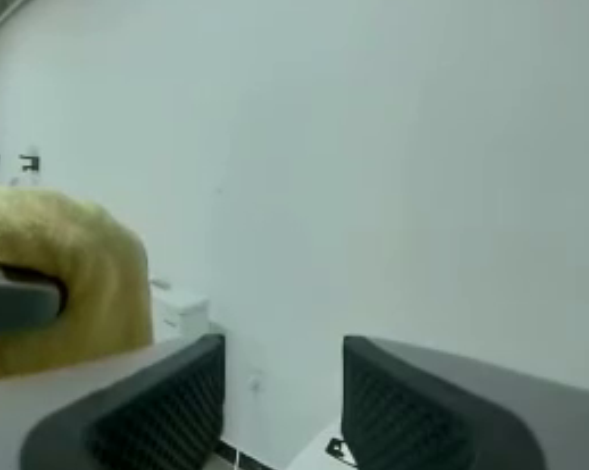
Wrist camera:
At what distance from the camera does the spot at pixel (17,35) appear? 2301 mm.
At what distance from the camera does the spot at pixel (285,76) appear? 999 mm.
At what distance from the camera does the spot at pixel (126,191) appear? 1471 mm.
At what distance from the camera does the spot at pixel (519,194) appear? 744 mm.
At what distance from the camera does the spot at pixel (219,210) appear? 1192 mm.
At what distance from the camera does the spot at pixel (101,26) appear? 1513 mm.
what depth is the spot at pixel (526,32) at That's 662 mm.
